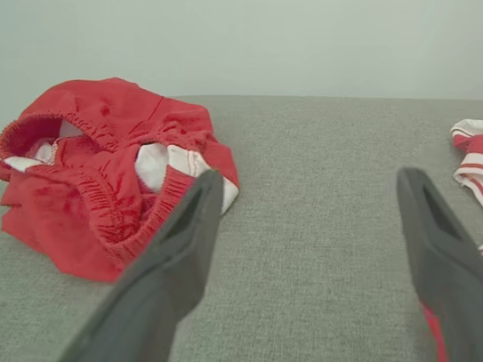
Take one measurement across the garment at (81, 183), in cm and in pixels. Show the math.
Real size ≈ 17.1 cm
Endpoints: (5, 231), (204, 108)
Size in pixels = √((204 - 5)² + (231 - 108)²) = 234 px
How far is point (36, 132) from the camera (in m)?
0.324
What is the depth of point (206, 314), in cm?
23.4
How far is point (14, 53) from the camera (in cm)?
69.0
